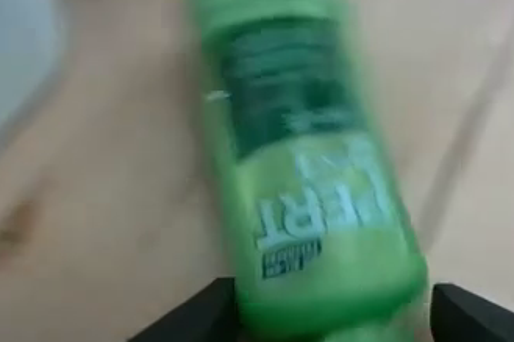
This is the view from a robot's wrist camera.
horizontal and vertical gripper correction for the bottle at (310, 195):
1 cm to the left; 3 cm up
